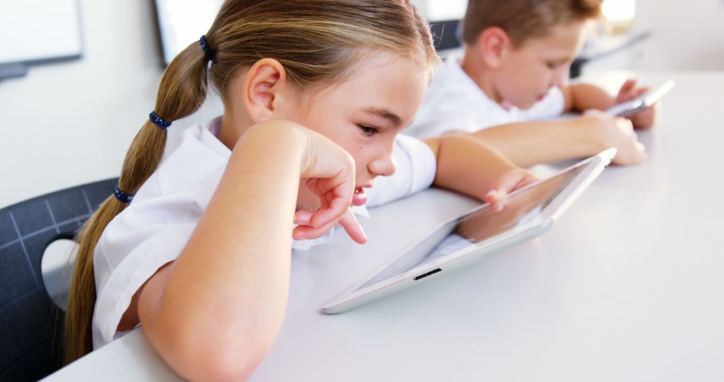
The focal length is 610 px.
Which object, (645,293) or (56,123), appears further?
(56,123)

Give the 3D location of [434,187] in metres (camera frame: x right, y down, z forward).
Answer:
(0.11, -0.01, 0.93)

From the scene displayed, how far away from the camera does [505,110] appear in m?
1.44

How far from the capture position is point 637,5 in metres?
3.57

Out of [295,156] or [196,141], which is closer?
[295,156]

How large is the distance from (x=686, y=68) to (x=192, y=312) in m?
3.66

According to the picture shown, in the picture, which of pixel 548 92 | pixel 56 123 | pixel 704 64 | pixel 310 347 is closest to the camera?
pixel 310 347

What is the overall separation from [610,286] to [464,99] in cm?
85

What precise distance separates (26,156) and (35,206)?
113cm

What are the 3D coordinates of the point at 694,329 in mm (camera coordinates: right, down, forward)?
(250, 104, 459)

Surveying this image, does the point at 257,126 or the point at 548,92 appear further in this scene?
the point at 548,92

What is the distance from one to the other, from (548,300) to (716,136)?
74cm

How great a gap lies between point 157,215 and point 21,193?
4.47 feet

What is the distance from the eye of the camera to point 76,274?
2.27 ft

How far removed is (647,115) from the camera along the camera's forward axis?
1209 mm

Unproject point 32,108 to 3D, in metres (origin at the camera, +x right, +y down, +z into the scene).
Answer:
(-0.93, -0.23, 1.73)

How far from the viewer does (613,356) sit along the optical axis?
427 mm

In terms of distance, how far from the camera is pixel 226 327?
0.41 metres

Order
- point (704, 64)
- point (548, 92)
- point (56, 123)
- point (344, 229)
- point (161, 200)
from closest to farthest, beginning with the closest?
point (161, 200) < point (344, 229) < point (548, 92) < point (56, 123) < point (704, 64)

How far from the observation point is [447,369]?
16.7 inches

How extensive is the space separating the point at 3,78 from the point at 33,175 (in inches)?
11.3

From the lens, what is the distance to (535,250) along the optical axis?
628mm

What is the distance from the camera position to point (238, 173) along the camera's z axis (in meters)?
0.48
